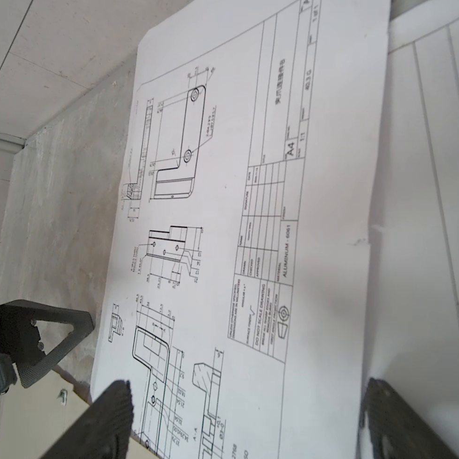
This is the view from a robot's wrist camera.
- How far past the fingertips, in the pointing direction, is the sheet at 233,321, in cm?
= 4.7
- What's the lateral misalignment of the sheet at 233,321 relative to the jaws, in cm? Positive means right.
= -0.6
